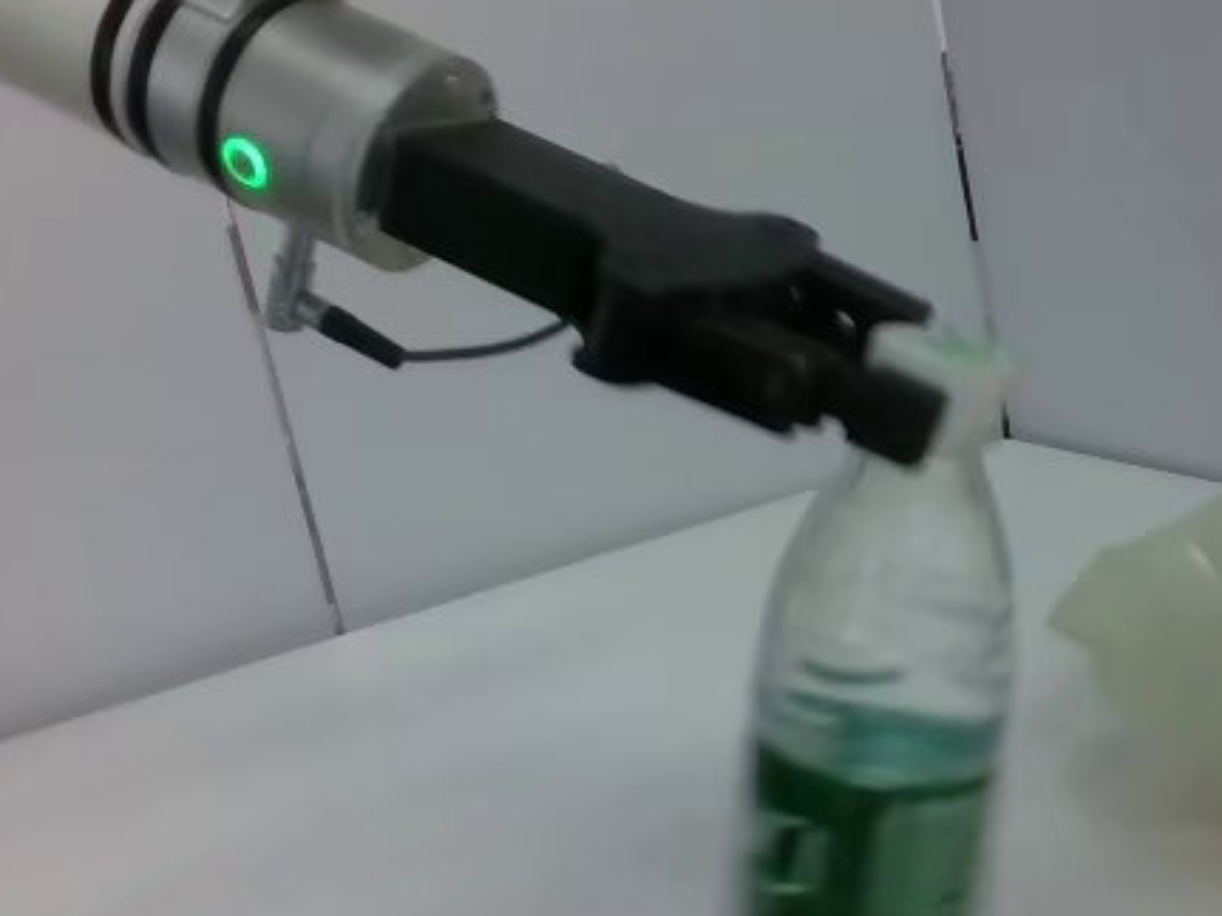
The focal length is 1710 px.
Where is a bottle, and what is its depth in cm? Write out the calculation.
Position in the image: (883, 699)
Edges: (755, 701), (1003, 725)
Apparent size = sqrt((1003 - 755)^2 + (725 - 701)^2) = 249 px
Real size ≈ 5.8 cm
Distance from the camera = focal length * real size / apparent size = 1710 * 5.8 / 249 = 39.8 cm
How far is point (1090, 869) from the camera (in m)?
0.503
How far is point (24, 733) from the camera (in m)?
0.815
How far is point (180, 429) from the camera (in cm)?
83.8
